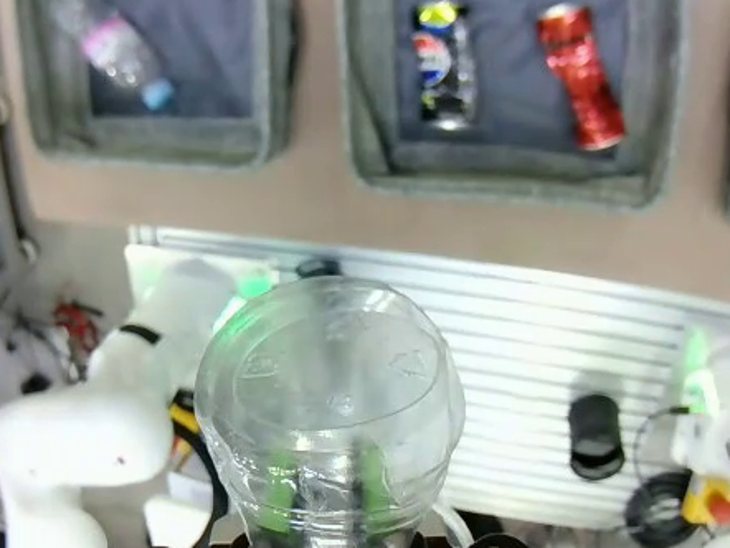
the point at (260, 276) vs the point at (68, 217) farther: the point at (260, 276)
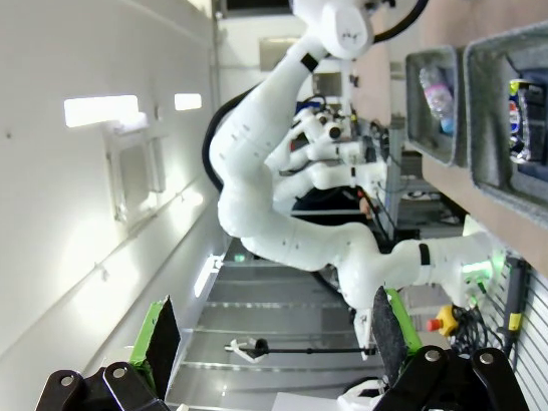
the point at (72, 89) vs the point at (196, 294) farther: the point at (196, 294)
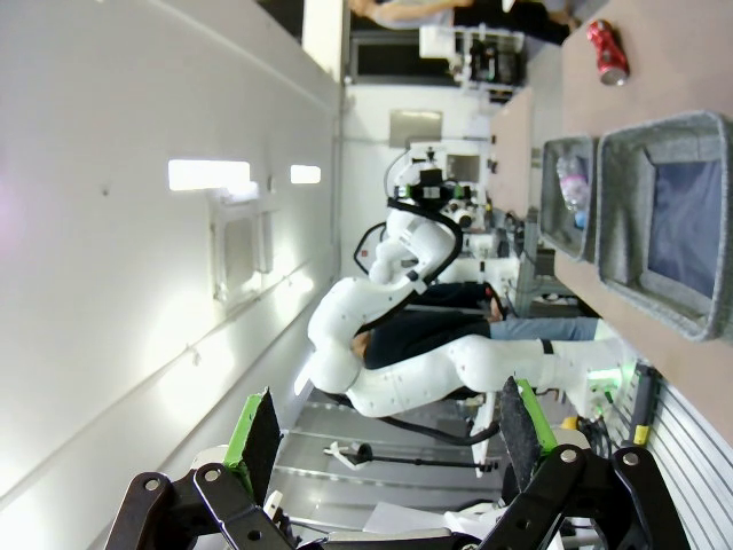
the point at (112, 244) vs the point at (207, 398) farther: the point at (207, 398)
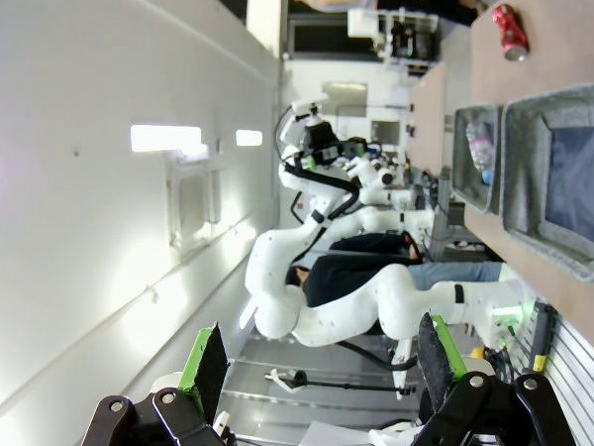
the point at (4, 221) vs the point at (205, 148) farther: the point at (205, 148)
